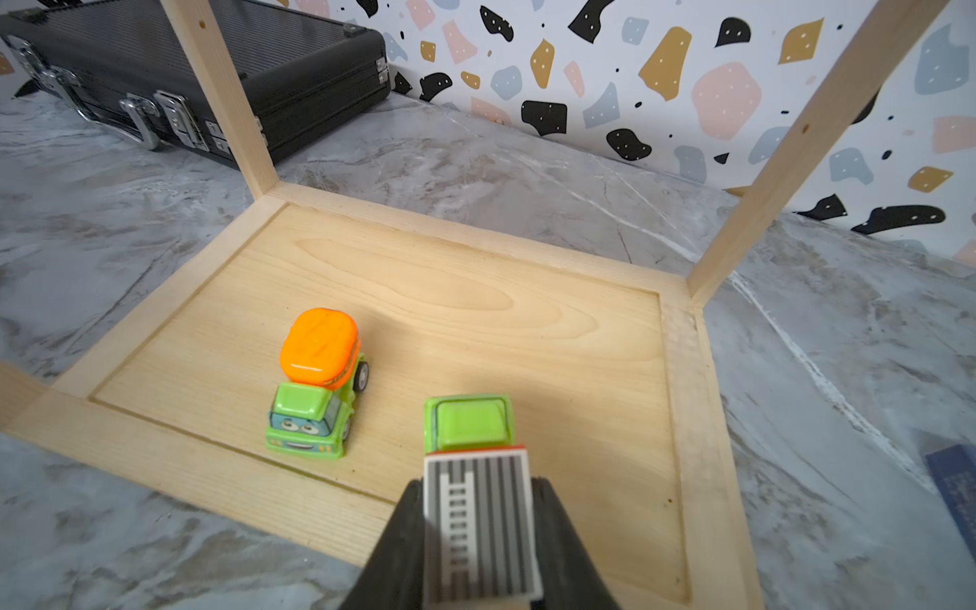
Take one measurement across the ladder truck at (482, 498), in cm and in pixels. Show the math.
Real span ≈ 2.5 cm
Opposite edges: (423, 504), (531, 494)
Span in the image = sqrt((531 - 423)^2 + (504 - 494)^2) = 108 px
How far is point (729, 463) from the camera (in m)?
0.149
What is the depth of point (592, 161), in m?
0.348
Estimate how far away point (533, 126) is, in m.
0.415
